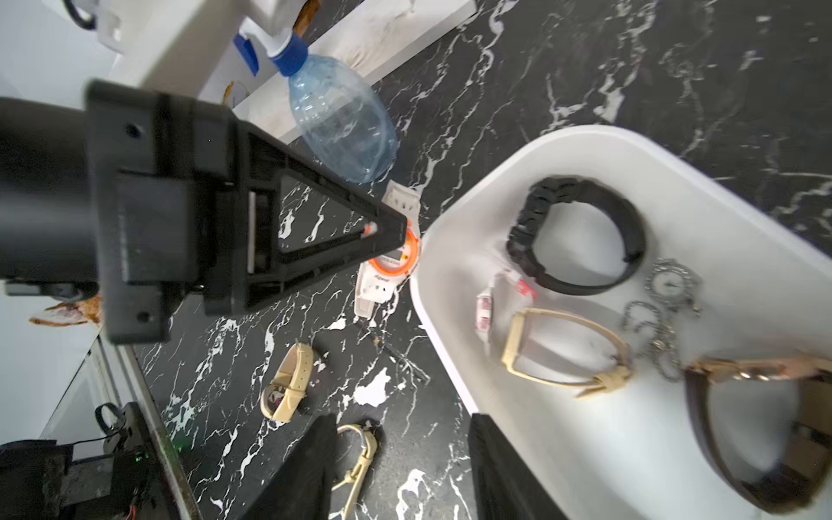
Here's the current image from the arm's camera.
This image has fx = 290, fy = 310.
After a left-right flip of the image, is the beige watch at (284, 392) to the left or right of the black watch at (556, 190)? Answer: Right.
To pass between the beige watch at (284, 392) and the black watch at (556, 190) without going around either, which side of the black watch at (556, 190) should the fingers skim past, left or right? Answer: Left.
